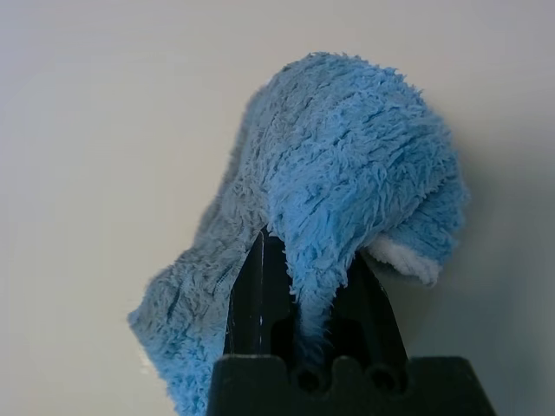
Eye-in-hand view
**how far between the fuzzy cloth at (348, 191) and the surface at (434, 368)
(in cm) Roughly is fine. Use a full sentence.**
The surface at (434, 368) lies at a distance from the fuzzy cloth at (348, 191) of about 4 cm.

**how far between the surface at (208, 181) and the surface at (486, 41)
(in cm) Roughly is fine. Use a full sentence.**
The surface at (486, 41) lies at a distance from the surface at (208, 181) of about 15 cm.

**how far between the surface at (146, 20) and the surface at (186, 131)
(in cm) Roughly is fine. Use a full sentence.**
The surface at (186, 131) lies at a distance from the surface at (146, 20) of about 9 cm.

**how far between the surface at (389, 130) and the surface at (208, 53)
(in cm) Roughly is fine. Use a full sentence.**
The surface at (208, 53) lies at a distance from the surface at (389, 130) of about 14 cm.

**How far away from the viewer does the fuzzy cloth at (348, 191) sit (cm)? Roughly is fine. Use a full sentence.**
The depth of the fuzzy cloth at (348, 191) is 9 cm.

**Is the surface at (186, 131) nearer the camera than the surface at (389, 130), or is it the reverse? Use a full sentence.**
The surface at (186, 131) and the surface at (389, 130) differ in depth, and the closer of them is the surface at (389, 130).

